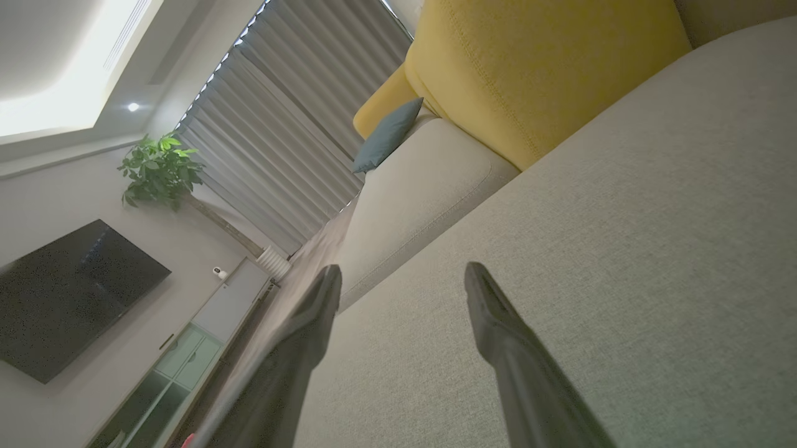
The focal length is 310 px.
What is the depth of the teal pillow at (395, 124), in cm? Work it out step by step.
True size ≈ 51.5 cm
Opposite edges: (360, 172), (415, 99)
Apparent size = √((415 − 360)² + (172 − 99)²) = 91 px
Distance from the camera = focal length × true size / apparent size = 310 × 51.5 / 91 = 175.4 cm
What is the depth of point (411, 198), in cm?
77.7
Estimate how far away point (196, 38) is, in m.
3.11
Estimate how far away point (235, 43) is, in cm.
323.0
